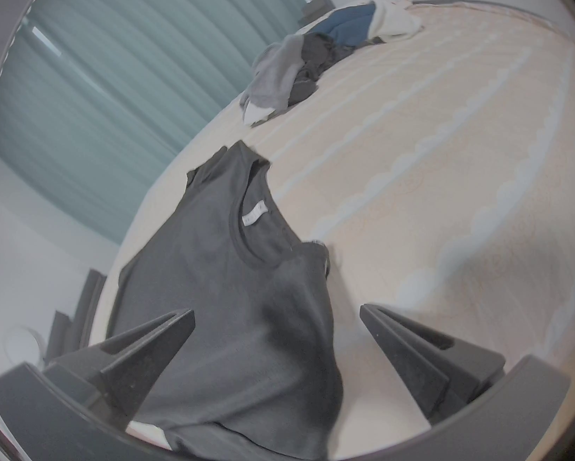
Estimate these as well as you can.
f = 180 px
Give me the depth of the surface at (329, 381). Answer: About 8.4 cm from the camera.
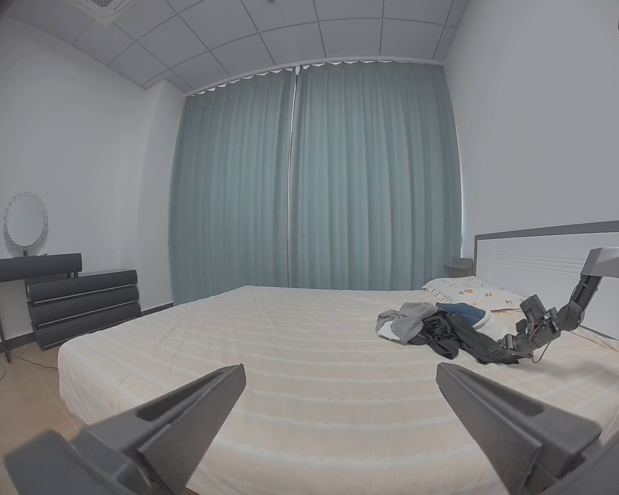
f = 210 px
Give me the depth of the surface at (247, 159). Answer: About 217.8 cm from the camera.
